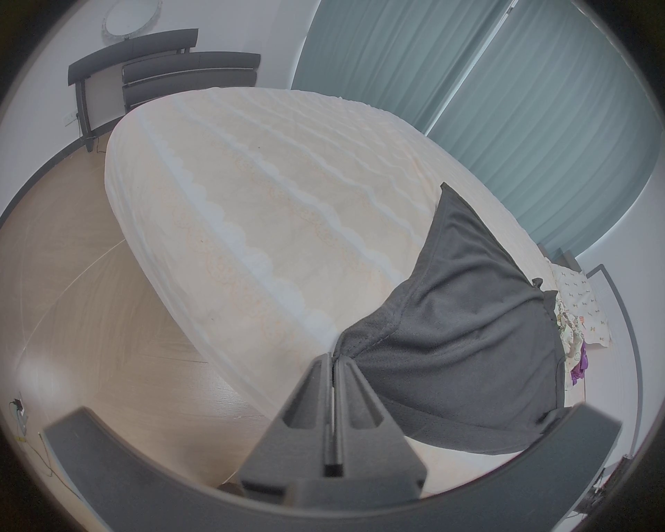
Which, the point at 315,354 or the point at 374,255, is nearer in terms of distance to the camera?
the point at 315,354

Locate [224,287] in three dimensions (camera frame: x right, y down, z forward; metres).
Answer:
(-0.068, 0.014, 0.104)

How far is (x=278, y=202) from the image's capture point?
0.146 m

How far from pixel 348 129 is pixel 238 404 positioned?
0.716m

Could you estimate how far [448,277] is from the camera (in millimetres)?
156

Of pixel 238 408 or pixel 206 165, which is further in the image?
pixel 238 408

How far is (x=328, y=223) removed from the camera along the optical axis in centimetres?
15.3

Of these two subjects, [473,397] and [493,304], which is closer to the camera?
[473,397]

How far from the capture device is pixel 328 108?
0.422 m

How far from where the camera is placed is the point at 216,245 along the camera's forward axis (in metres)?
0.111

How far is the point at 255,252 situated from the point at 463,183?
0.733 meters

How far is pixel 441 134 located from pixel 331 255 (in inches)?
66.27

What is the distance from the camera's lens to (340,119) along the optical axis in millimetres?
380

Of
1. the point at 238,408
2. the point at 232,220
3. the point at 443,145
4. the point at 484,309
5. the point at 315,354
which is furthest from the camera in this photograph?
the point at 443,145

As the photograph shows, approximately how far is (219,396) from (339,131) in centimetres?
67.9

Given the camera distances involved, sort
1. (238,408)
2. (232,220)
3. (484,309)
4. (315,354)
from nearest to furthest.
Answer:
(315,354)
(232,220)
(484,309)
(238,408)

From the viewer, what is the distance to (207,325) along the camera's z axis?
0.103 metres

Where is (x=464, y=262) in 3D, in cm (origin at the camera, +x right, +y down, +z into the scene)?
(15.2, -0.5, 17.7)

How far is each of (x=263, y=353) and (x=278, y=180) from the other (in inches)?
5.96

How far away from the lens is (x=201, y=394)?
0.331 m

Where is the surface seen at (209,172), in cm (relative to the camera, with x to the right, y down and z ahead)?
(-11.5, -8.8, 13.8)

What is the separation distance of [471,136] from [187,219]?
176.2 cm

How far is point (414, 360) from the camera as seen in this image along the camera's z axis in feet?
0.348
